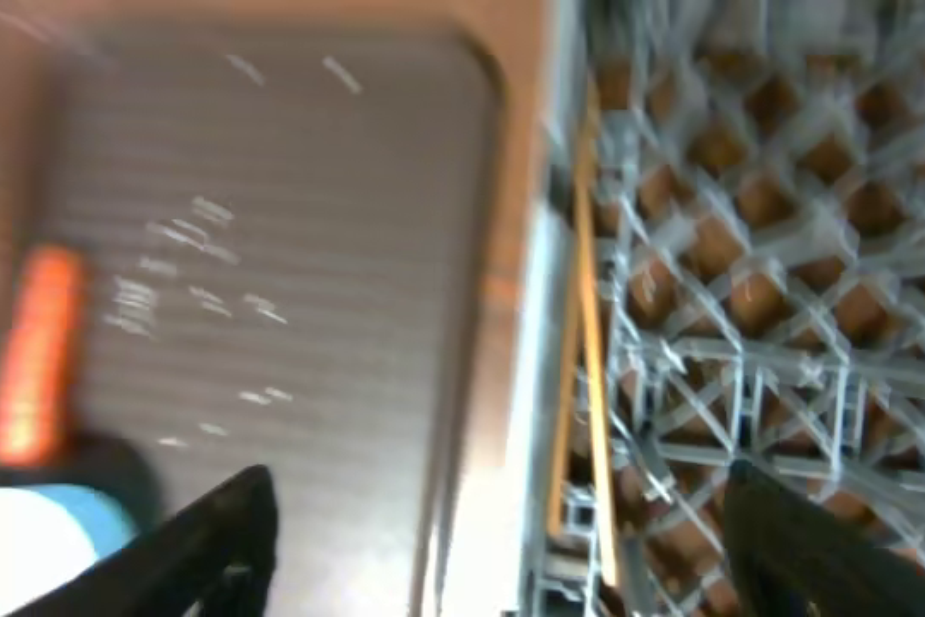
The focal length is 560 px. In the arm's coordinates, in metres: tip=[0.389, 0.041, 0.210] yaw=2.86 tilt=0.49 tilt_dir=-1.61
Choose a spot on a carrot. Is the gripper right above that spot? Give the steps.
Carrot: pixel (28, 427)
Where the gripper would land: (541, 410)
Error right in the image ≈ -0.313 m
Error up in the image ≈ -0.029 m
Image right, in the arm's axes = (cos(yaw), sin(yaw)) = (cos(2.86), sin(2.86)) = (-0.961, 0.278)
Image up, in the arm's axes = (-sin(yaw), cos(yaw)) = (-0.278, -0.961)
Move = error right × image right + error up × image up = -0.313 × (-0.961, 0.278) + (-0.029) × (-0.278, -0.961) = (0.309, -0.059) m
Target = tip + move = (0.389, 0.041) + (0.309, -0.059) = (0.698, -0.018) m
Distance to move = √(0.309² + (-0.059)²) = 0.315 m
Lined up (within 0.02 m)? 0.315 ≥ 0.02, so no
